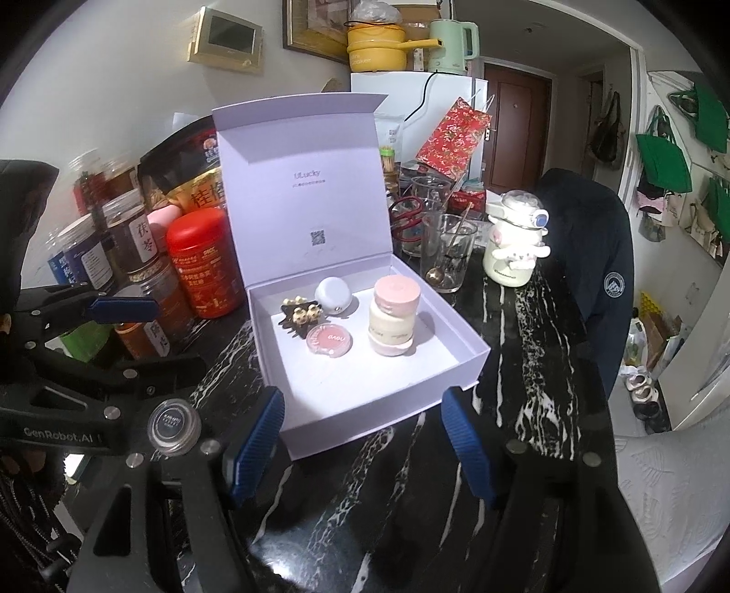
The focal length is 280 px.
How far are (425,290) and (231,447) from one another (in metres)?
0.33

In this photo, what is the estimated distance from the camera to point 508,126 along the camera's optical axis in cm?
272.0

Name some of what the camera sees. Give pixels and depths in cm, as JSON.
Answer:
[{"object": "open box", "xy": [461, 347], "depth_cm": 31.7}]

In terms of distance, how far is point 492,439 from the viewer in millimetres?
74

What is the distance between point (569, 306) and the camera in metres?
0.41

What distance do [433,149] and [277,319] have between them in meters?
0.68

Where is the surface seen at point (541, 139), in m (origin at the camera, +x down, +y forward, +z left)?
(-2.382, 2.642, -2.433)

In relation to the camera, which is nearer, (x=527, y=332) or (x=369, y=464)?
(x=369, y=464)

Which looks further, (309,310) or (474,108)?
(474,108)

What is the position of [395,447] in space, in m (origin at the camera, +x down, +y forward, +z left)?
(0.130, 0.253, -0.033)

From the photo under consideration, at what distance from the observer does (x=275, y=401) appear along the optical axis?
99 mm

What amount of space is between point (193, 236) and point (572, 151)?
356.3 cm

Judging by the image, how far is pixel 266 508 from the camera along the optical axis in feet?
0.66

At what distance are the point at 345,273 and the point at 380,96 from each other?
26.4cm

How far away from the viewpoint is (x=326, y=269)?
1.289ft

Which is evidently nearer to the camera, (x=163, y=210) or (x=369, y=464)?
(x=369, y=464)

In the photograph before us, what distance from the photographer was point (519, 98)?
93.69 inches

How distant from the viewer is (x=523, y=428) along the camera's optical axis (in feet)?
0.84
